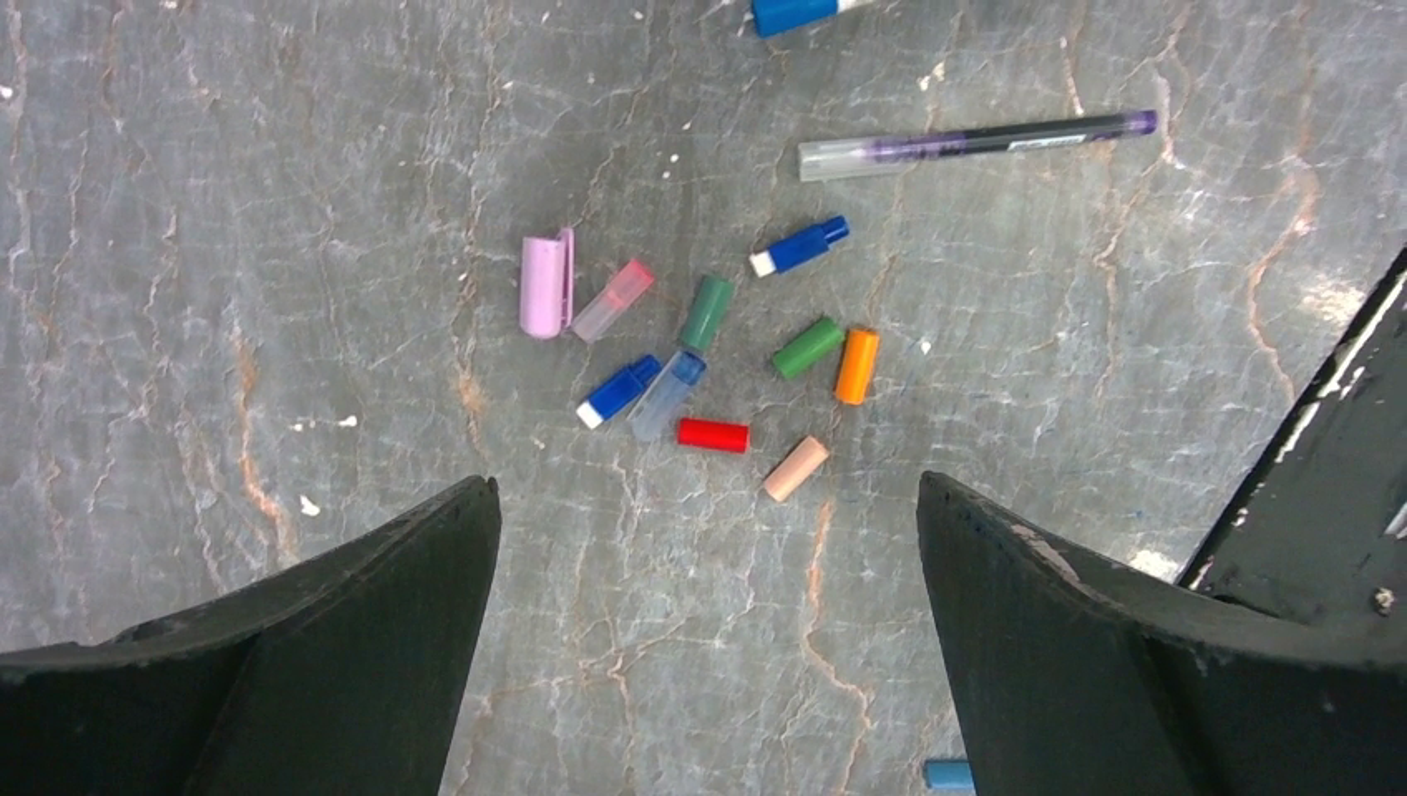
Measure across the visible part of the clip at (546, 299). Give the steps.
Real size: about 3.9 cm
Edges: (546, 239), (546, 337)
Size in the image = 337 - 239 = 98 px
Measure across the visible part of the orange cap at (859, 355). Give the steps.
Real size: about 3.2 cm
Edges: (848, 404), (865, 329)
Size in the image = sqrt((865 - 848)^2 + (404 - 329)^2) = 77 px
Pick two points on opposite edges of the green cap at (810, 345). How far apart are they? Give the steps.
Real size: about 3.1 cm
Edges: (778, 371), (837, 325)
Size in the image = sqrt((837 - 778)^2 + (371 - 325)^2) = 75 px
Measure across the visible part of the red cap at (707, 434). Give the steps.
Real size: about 3.1 cm
Edges: (677, 430), (748, 440)
Size in the image = sqrt((748 - 677)^2 + (440 - 430)^2) = 72 px
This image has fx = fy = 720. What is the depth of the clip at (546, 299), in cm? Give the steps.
Distance from the camera = focal length * real size / size in the image = 720 * 3.9 / 98 = 28.7 cm
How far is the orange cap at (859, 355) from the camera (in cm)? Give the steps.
Distance from the camera = focal length * real size / size in the image = 720 * 3.2 / 77 = 29.9 cm
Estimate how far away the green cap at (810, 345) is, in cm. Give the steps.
Distance from the camera = focal length * real size / size in the image = 720 * 3.1 / 75 = 29.8 cm
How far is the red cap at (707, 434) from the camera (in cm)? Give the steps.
Distance from the camera = focal length * real size / size in the image = 720 * 3.1 / 72 = 31.0 cm
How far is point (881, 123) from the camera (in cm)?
28.8
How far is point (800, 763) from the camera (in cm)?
35.9
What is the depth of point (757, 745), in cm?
35.6
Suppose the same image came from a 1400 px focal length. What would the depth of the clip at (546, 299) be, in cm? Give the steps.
Distance from the camera = focal length * real size / size in the image = 1400 * 3.9 / 98 = 55.7 cm
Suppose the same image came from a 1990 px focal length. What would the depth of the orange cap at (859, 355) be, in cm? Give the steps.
Distance from the camera = focal length * real size / size in the image = 1990 * 3.2 / 77 = 82.7 cm
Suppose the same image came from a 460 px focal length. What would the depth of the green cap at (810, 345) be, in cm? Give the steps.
Distance from the camera = focal length * real size / size in the image = 460 * 3.1 / 75 = 19.0 cm
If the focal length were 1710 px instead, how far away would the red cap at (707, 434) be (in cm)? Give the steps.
Distance from the camera = focal length * real size / size in the image = 1710 * 3.1 / 72 = 73.6 cm
